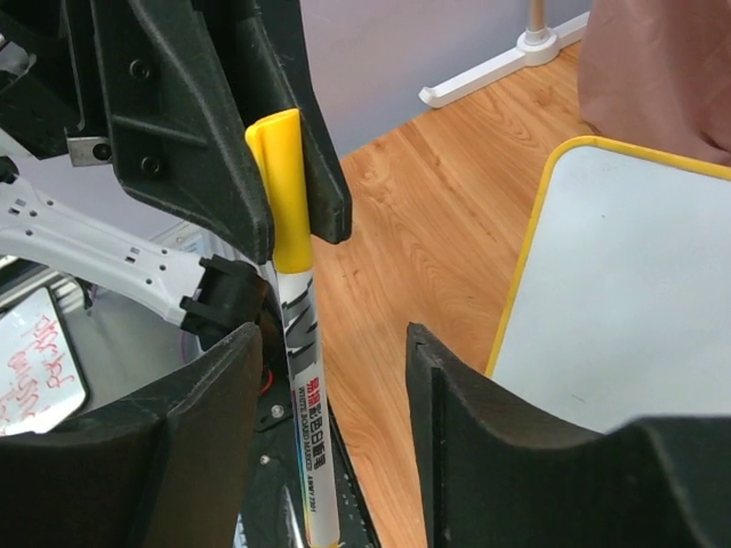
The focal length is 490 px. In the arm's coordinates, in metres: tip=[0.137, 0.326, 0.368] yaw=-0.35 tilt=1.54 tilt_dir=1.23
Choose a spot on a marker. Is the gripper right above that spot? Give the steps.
Marker: pixel (274, 143)
Spot straight below the gripper: (333, 335)
Offset right in the image ≈ 0.005 m (as if seen from straight overhead; perspective puts the point's pixel left of the landing spot)
Offset up in the image ≈ 0.022 m
Image right, in the arm's axes = (cos(yaw), sin(yaw)) = (cos(-0.35), sin(-0.35)) = (0.939, -0.343)
Image up, in the arm's axes = (-sin(yaw), cos(yaw)) = (0.343, 0.939)
Move = offset right × image right + offset up × image up = 0.005 × (0.939, -0.343) + 0.022 × (0.343, 0.939) = (0.012, 0.019) m
Goal = tip + move = (0.137, 0.326) + (0.012, 0.019) = (0.149, 0.345) m
Length of the move = √(0.012² + 0.019²) = 0.022 m
Lined up (within 0.02 m)? 0.022 ≥ 0.02, so no
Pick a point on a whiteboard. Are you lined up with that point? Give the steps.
Whiteboard: pixel (672, 319)
Spot straight below the gripper: (333, 335)
Offset right in the image ≈ 0.147 m
Offset up in the image ≈ 0.079 m
Image right, in the arm's axes = (cos(yaw), sin(yaw)) = (cos(-0.35), sin(-0.35)) = (0.939, -0.343)
Image up, in the arm's axes = (-sin(yaw), cos(yaw)) = (0.343, 0.939)
Move = offset right × image right + offset up × image up = 0.147 × (0.939, -0.343) + 0.079 × (0.343, 0.939) = (0.165, 0.024) m
Goal = tip + move = (0.137, 0.326) + (0.165, 0.024) = (0.302, 0.350) m
Length of the move = √(0.165² + 0.024²) = 0.167 m
Lined up (within 0.02 m)? 0.167 ≥ 0.02, so no
